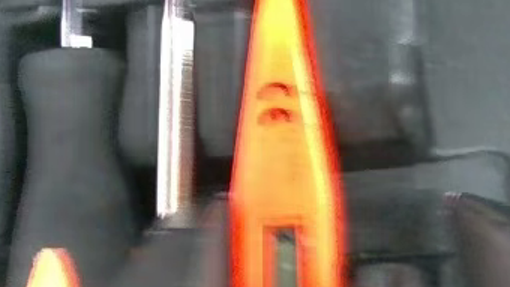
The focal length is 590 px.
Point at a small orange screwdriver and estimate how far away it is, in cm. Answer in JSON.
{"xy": [285, 257], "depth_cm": 9.0}
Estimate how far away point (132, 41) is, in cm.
11.1
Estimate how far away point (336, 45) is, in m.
0.100
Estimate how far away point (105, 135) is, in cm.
10.5
